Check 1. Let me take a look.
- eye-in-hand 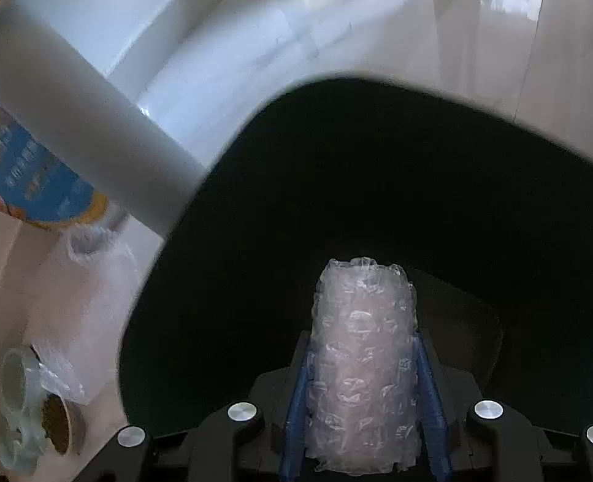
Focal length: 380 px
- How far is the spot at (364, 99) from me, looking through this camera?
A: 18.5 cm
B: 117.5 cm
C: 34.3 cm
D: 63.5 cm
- A
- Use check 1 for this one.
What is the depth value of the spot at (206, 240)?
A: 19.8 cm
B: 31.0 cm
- A
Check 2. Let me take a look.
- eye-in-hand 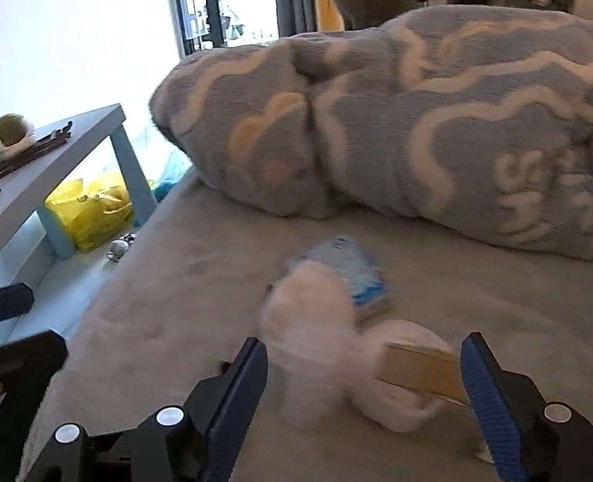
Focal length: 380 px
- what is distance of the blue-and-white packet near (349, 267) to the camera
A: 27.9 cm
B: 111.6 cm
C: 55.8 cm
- A
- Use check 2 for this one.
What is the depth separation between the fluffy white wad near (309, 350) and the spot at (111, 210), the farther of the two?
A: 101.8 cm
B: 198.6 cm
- A
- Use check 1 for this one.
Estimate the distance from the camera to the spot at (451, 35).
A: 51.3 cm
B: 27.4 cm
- A
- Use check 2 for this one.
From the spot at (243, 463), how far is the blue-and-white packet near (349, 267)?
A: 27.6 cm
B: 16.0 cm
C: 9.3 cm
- B
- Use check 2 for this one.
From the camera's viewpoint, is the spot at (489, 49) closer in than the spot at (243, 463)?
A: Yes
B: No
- B
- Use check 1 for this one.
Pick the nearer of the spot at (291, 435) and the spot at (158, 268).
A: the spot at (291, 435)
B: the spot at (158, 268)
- A
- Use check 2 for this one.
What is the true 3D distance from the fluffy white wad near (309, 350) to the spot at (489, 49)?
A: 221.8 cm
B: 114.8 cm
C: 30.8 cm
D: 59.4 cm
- C
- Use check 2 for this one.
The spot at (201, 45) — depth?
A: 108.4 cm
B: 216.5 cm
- B
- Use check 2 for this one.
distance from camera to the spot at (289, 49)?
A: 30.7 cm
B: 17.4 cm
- A
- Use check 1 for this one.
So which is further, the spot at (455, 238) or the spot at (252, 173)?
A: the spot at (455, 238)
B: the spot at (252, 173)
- A
